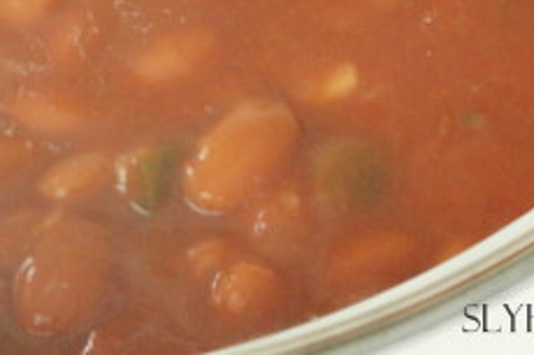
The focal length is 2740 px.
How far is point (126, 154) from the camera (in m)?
0.357
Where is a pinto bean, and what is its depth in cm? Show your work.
Position in the image: (66, 279)
Opposite edges: (35, 335), (94, 223)
Size in the image = √((94 - 35)² + (335 - 223)²) = 127 px
Physical size ≈ 1.6 cm
Distance from the camera = focal length · physical size / size in the image = 2740 · 1.6 / 127 = 34.5 cm
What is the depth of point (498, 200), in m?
0.352
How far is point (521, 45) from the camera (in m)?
0.361
